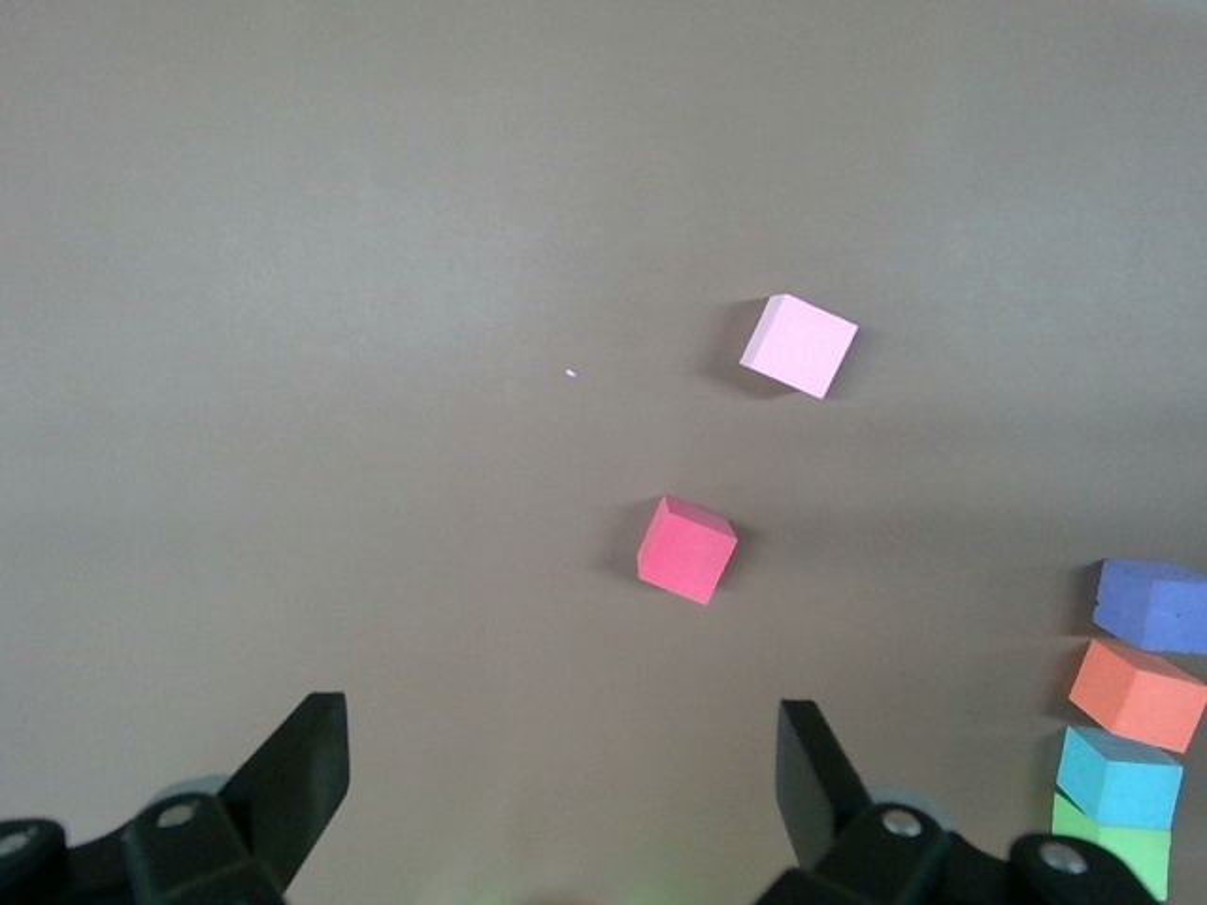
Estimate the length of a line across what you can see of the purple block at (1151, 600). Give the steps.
Physical span: about 7.8 cm
Edges: (1149, 651), (1153, 561)
Span in pixels = sqrt((1153 - 1149)^2 + (651 - 561)^2) = 90 px
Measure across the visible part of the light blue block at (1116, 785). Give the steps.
Physical span: about 7.3 cm
Edges: (1109, 825), (1126, 740)
Span in pixels = sqrt((1126 - 1109)^2 + (825 - 740)^2) = 87 px
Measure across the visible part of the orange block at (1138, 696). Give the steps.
Physical span: about 7.4 cm
Edges: (1123, 735), (1155, 655)
Span in pixels = sqrt((1155 - 1123)^2 + (735 - 655)^2) = 86 px
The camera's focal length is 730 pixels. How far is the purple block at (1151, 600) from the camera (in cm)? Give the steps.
Distance from the camera = focal length * physical span / span in pixels = 730 * 7.8 / 90 = 63.3 cm
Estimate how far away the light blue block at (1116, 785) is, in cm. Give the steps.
Distance from the camera = focal length * physical span / span in pixels = 730 * 7.3 / 87 = 61.3 cm
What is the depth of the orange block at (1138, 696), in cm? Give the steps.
Distance from the camera = focal length * physical span / span in pixels = 730 * 7.4 / 86 = 62.8 cm
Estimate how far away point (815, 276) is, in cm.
59.7
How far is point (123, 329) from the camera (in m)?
0.620
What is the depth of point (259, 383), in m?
0.624
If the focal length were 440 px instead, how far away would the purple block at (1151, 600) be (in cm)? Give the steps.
Distance from the camera = focal length * physical span / span in pixels = 440 * 7.8 / 90 = 38.1 cm
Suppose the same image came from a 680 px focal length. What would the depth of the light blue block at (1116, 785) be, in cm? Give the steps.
Distance from the camera = focal length * physical span / span in pixels = 680 * 7.3 / 87 = 57.1 cm
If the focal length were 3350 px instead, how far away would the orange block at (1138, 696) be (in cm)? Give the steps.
Distance from the camera = focal length * physical span / span in pixels = 3350 * 7.4 / 86 = 288.3 cm
